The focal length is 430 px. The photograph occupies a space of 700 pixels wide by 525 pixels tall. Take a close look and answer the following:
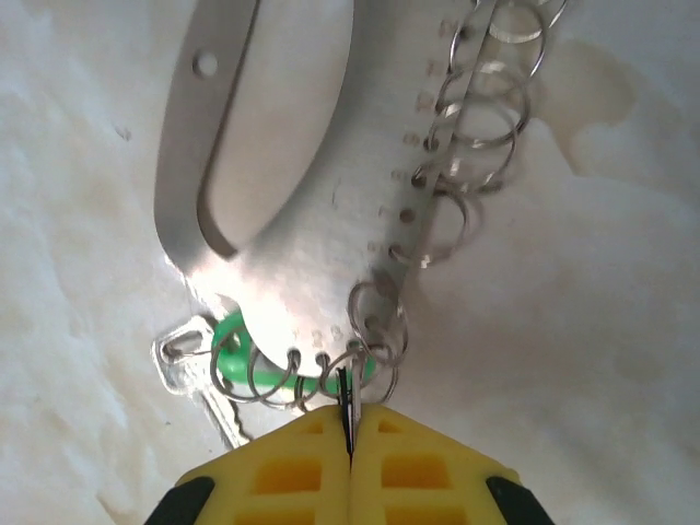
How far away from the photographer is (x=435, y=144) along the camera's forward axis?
0.119 m

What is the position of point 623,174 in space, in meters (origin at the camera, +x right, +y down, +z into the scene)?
(0.072, -0.024, 0.112)

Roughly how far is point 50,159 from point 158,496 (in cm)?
11.5

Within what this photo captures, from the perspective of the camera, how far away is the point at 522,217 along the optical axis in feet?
0.384

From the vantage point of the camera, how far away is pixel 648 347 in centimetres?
11.5

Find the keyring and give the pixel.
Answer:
(404, 259)

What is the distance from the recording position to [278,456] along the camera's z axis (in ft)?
0.232

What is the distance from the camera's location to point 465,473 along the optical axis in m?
0.064

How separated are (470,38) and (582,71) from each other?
31 millimetres

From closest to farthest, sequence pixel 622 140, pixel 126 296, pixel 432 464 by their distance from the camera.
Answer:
pixel 432 464 < pixel 622 140 < pixel 126 296

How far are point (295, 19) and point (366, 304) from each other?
0.084m

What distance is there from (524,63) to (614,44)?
0.074 ft

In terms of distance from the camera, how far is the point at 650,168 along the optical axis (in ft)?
0.365

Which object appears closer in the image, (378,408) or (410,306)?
(378,408)

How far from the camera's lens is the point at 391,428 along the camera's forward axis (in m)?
0.080

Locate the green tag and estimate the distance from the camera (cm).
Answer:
(231, 334), 12.9 cm

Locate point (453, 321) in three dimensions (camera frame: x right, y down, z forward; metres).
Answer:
(0.029, 0.015, 0.122)

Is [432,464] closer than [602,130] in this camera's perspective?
Yes

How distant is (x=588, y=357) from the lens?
0.384 feet
